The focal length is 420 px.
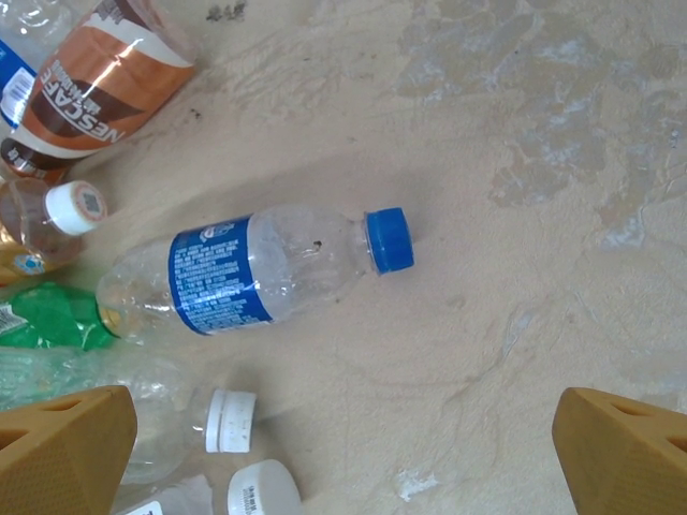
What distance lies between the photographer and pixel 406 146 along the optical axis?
0.238 meters

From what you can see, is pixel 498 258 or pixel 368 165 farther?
pixel 368 165

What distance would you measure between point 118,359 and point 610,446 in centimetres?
21.9

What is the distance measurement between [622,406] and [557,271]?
0.140 m

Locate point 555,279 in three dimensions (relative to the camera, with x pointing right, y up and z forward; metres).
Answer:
(0.106, -0.012, 0.208)

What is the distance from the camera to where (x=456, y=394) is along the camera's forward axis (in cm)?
21.2

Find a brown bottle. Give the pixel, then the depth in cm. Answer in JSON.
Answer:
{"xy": [97, 79], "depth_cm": 23.4}

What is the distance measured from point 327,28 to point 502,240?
0.168 metres

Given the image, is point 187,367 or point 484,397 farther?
point 187,367

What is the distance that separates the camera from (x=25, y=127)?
10.08 inches

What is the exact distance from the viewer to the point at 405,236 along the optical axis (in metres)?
0.194

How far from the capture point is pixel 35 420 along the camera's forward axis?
0.246ft

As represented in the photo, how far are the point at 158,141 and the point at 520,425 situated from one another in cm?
27.5

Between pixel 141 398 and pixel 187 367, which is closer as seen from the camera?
pixel 141 398

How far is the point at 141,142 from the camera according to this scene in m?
0.286

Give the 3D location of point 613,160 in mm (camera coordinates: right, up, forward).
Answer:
(136, 47, 209)

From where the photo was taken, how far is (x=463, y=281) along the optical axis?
220 millimetres

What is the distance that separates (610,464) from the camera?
0.246 feet

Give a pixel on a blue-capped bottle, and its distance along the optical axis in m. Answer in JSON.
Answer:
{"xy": [253, 276], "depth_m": 0.190}
